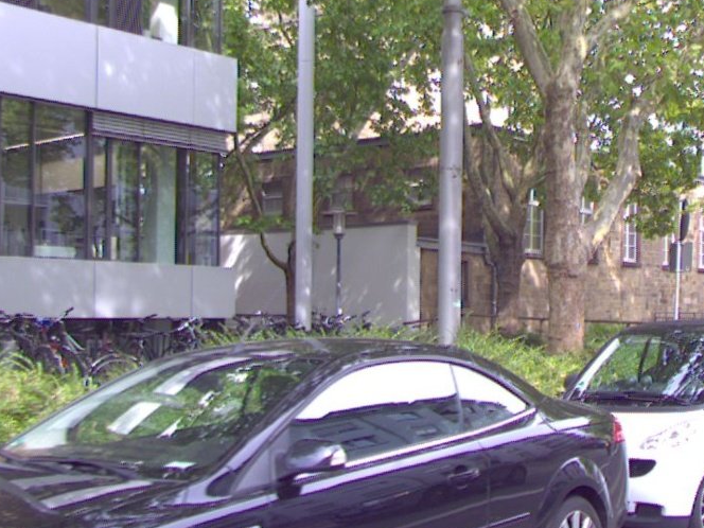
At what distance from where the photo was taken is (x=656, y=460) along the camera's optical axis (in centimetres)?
682

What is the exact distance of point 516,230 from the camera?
28057 millimetres

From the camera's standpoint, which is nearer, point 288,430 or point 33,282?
point 288,430

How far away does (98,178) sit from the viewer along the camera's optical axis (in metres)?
27.3

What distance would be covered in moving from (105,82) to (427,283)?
14.4 m

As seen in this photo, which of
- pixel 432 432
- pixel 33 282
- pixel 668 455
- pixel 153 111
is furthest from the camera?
pixel 153 111

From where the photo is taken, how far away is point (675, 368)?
877 centimetres

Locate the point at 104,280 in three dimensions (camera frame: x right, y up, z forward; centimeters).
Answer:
(-517, -36, 2270)

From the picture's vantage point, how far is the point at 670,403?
23.4 ft

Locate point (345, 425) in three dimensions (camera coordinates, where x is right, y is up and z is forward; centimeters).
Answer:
(-3, -89, 600)

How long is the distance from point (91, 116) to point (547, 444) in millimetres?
19110

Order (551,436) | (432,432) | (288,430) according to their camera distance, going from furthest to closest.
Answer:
(551,436) → (432,432) → (288,430)

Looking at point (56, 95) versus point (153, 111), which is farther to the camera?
point (153, 111)

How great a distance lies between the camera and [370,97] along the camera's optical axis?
2955 centimetres

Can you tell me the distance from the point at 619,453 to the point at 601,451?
0.49m

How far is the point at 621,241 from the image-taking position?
43.2 m

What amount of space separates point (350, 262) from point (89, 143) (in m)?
10.5

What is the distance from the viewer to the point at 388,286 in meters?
33.7

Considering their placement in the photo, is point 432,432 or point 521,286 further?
point 521,286

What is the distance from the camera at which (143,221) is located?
24368mm

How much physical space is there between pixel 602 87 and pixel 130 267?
11.5 metres

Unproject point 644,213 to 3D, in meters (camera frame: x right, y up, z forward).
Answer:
(11.07, 1.82, 38.96)

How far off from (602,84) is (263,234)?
23.2 meters
